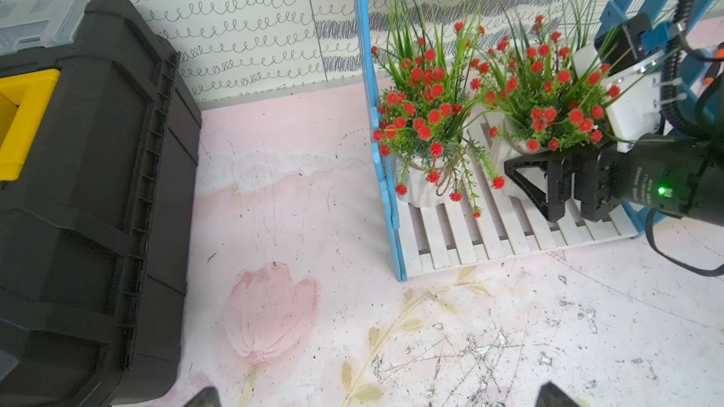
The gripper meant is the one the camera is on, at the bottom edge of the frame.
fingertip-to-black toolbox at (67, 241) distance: 11 in.
